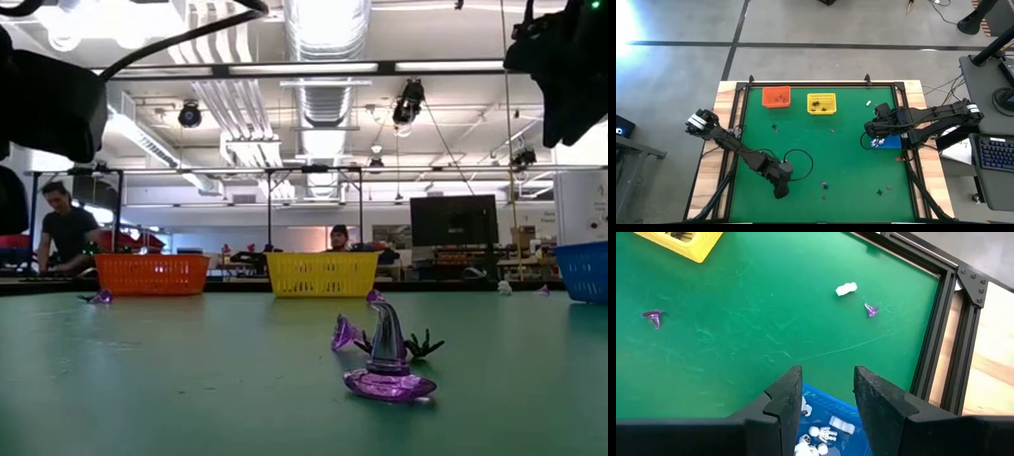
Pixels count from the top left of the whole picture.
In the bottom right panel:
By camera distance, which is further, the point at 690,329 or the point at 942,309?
the point at 942,309

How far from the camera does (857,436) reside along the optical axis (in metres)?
0.264

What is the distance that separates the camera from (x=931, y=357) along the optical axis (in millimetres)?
302

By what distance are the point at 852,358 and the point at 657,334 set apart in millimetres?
258

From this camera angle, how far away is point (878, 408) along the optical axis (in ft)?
0.252

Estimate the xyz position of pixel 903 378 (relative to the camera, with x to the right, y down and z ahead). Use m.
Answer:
(0.130, 0.054, 0.300)

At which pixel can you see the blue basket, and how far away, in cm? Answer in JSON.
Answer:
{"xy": [821, 412], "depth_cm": 26.1}

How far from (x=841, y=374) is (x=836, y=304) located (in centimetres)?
10.5

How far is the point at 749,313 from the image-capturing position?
0.283m

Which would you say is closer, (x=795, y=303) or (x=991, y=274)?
(x=795, y=303)

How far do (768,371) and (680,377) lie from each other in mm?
107

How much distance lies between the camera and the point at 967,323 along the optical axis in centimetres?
32.2

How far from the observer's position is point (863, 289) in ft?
1.065

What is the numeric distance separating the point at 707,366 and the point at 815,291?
181mm

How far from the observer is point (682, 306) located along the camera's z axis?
27.0 centimetres

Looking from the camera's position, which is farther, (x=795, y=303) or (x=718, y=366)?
(x=795, y=303)

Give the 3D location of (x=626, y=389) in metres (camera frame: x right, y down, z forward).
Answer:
(-0.221, 0.054, 0.235)

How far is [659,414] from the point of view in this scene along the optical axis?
23.5 cm
